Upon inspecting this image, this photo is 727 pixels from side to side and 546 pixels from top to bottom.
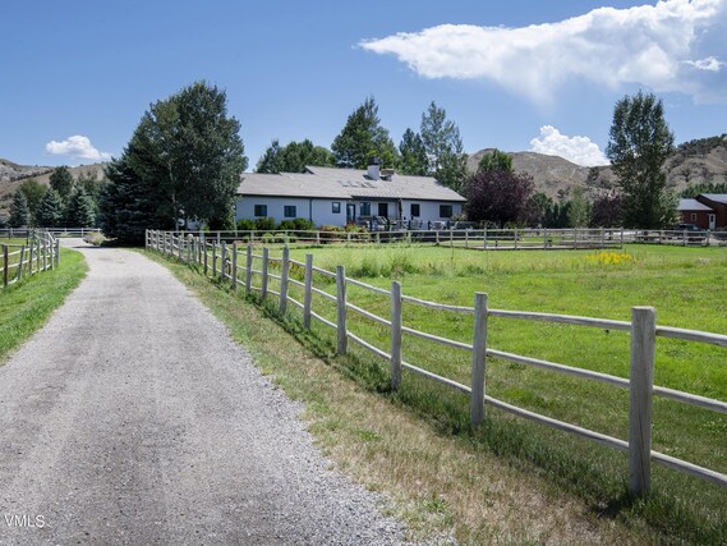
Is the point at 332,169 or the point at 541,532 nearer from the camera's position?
the point at 541,532

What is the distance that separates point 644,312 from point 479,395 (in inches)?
93.9

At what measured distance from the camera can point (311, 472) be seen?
5.04m

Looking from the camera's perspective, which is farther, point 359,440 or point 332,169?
point 332,169

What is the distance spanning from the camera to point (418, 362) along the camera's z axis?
10.2 meters

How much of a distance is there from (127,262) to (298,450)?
24161mm

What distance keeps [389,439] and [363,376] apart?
8.97 ft

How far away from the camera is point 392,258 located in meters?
23.7

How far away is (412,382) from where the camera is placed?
8.17 m

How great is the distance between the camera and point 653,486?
4.91 m

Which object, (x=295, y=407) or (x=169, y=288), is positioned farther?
(x=169, y=288)

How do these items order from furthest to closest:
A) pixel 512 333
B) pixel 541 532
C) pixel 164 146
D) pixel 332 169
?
pixel 332 169 → pixel 164 146 → pixel 512 333 → pixel 541 532

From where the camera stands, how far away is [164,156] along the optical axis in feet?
148

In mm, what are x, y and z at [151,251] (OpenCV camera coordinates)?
(-12397, -1268, 36211)

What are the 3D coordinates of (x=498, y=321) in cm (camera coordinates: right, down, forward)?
(301, 108, 1379)

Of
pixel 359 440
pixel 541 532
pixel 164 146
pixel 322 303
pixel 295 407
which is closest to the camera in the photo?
pixel 541 532

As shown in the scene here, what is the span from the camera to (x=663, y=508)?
439 centimetres

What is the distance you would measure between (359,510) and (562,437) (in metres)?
3.07

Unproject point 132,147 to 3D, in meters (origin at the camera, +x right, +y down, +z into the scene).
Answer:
(-17.32, -9.37, 46.38)

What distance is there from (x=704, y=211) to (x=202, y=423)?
85.8 meters

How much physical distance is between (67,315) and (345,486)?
33.4 feet

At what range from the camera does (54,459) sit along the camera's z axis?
5.20 m

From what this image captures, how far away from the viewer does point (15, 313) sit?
13.4 metres
